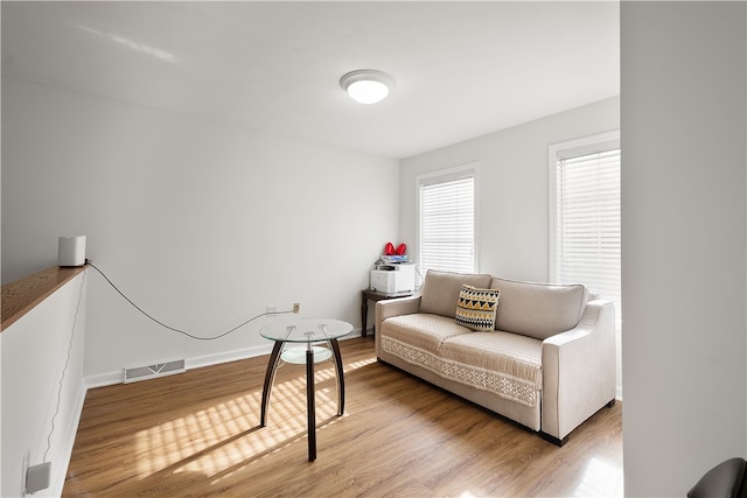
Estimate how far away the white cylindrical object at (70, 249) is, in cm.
249.6
